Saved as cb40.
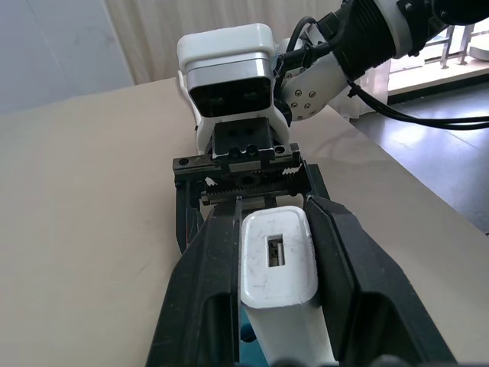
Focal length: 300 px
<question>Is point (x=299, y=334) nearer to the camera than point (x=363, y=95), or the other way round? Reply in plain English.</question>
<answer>Point (x=299, y=334).</answer>
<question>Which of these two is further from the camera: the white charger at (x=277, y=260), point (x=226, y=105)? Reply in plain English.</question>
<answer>It would be point (x=226, y=105).</answer>
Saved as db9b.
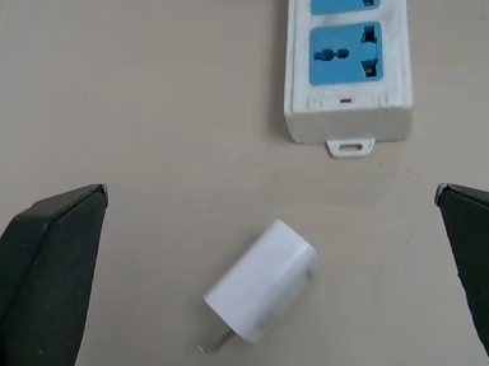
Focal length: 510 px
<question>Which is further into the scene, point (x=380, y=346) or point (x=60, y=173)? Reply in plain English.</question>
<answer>Point (x=60, y=173), by depth.</answer>
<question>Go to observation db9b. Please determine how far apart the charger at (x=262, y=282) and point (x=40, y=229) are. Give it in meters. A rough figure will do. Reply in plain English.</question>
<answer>Close to 0.15 metres.</answer>
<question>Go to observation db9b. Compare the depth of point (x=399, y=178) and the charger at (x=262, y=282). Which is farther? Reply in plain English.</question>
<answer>It's point (x=399, y=178).</answer>
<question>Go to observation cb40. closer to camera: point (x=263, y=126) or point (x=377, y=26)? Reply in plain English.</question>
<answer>Point (x=263, y=126) is closer.</answer>
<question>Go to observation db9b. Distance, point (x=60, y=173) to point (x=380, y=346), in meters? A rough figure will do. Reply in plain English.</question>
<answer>My estimate is 0.20 metres.</answer>
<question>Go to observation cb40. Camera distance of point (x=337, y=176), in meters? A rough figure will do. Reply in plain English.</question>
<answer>Point (x=337, y=176) sits about 0.25 metres away.</answer>
